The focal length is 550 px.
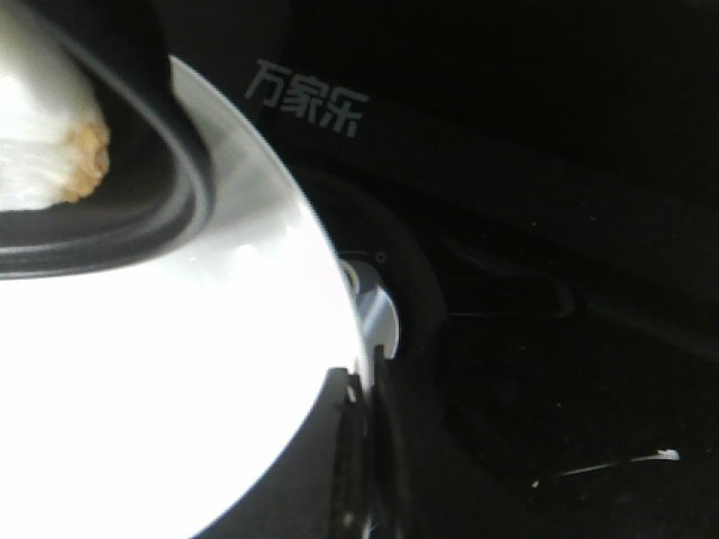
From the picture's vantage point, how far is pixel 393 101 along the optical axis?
0.604ft

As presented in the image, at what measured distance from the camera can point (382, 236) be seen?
0.600 ft

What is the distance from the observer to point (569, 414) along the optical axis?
167mm

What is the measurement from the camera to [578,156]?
17.2 cm

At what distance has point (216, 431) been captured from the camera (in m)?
0.152

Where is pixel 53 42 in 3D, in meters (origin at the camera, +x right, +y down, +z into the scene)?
(-0.047, -0.034, 0.087)

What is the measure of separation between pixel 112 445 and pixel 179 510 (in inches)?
1.06

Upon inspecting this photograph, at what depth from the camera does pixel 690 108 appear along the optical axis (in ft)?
0.539

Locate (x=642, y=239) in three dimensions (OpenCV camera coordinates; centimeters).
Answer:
(8.5, -0.5, 16.5)

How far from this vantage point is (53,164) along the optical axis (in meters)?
0.115

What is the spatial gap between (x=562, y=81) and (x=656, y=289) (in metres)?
0.069

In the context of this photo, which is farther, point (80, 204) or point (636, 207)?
point (636, 207)

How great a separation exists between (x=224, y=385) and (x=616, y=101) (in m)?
0.143

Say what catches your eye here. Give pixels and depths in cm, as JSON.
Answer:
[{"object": "white plate", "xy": [169, 393], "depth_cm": 15.5}]

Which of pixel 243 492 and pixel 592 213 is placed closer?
pixel 243 492

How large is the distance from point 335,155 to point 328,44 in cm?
3.9

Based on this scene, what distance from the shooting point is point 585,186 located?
17.1 cm
